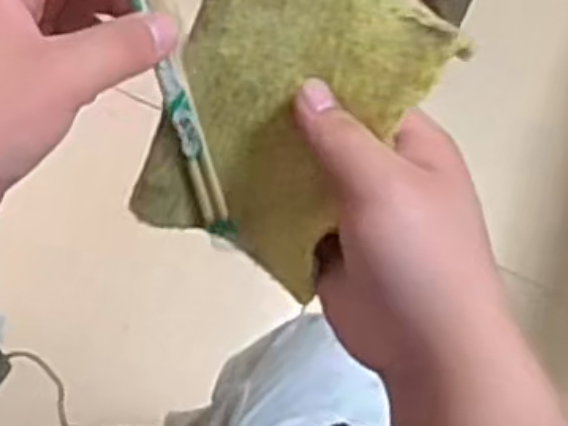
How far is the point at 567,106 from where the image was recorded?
1.445m

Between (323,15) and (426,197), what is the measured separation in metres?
0.084

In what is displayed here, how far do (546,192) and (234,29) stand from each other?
44.74 inches

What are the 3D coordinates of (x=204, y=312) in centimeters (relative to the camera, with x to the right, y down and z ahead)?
(-10.3, 12.7, 120.2)

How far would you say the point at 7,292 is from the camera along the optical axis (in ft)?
3.862

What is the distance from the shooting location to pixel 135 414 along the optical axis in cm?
119.0

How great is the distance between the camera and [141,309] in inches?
47.22

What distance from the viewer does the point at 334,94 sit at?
1.256 ft

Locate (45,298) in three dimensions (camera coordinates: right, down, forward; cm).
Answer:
(-30.8, 11.2, 118.3)

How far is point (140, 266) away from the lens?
3.940ft

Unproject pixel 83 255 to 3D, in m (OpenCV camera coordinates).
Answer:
(-0.260, 0.056, 1.192)

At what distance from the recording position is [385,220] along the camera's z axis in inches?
14.10

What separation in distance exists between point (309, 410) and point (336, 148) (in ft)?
1.074

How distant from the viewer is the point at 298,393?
0.684 meters

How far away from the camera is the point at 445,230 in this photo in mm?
358
